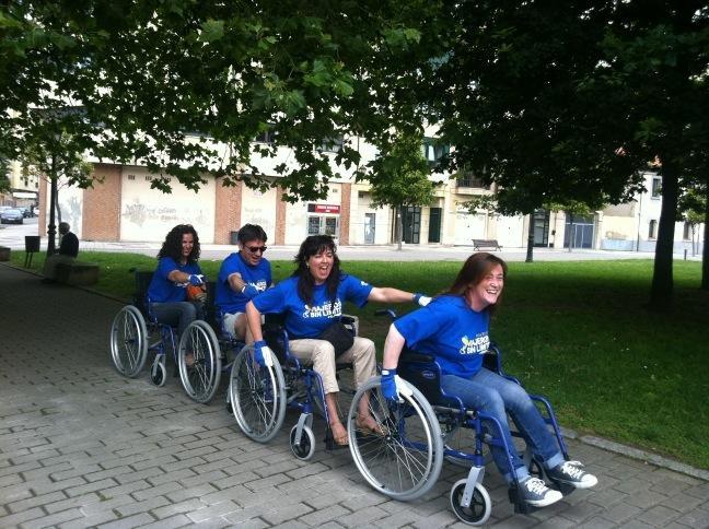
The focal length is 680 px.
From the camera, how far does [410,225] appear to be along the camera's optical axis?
45.9 m

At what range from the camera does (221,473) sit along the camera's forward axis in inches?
170

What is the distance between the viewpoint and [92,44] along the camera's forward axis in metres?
9.12

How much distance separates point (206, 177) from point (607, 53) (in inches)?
1270

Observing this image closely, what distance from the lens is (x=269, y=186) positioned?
44.7ft

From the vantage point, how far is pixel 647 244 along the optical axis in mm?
52188

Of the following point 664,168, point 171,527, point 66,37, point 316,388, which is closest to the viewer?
point 171,527

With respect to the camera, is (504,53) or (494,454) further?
(504,53)

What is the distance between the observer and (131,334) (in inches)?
272

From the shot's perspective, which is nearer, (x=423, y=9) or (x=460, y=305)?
(x=460, y=305)

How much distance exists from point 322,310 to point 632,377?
3.79 m

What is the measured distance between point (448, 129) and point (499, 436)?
692 cm

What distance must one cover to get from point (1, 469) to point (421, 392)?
271 centimetres

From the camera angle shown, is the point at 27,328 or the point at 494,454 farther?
the point at 27,328

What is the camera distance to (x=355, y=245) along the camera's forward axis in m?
41.9

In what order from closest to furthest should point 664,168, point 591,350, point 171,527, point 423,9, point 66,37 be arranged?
1. point 171,527
2. point 66,37
3. point 591,350
4. point 423,9
5. point 664,168

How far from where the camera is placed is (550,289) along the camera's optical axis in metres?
15.3

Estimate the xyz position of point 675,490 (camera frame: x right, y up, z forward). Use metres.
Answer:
(2.01, -1.41, 4.23)

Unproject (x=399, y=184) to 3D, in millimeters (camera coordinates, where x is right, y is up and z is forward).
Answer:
(2399, 4249, 35719)

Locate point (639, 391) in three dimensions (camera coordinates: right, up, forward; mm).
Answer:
(2709, -1212, 6426)

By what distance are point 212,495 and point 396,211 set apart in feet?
131

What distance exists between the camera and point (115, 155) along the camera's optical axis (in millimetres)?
13031

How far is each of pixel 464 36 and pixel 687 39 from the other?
13.4 ft
